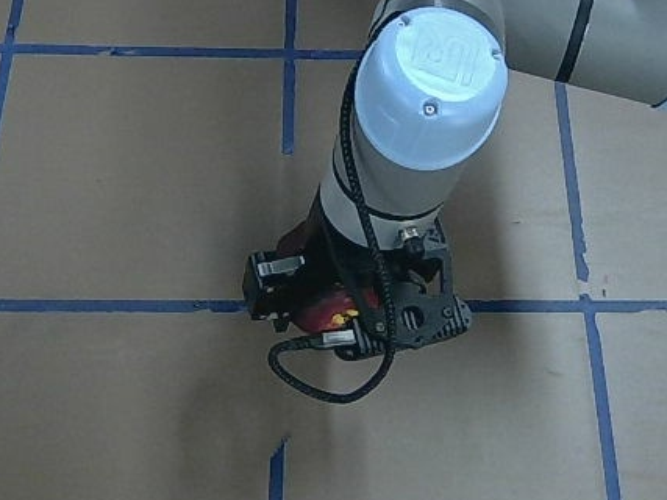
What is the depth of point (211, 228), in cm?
88.5
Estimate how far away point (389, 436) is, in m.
0.804
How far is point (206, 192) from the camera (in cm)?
89.9
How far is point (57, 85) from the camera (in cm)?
94.4
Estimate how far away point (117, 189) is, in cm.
90.0
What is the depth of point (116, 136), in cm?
92.2
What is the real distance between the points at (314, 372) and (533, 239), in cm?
21.1
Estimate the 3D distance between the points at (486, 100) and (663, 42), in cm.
12.9
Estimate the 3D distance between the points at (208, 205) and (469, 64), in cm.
39.0
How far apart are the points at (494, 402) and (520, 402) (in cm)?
2.0
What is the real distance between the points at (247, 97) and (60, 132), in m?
0.161
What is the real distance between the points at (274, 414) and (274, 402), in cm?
1.0
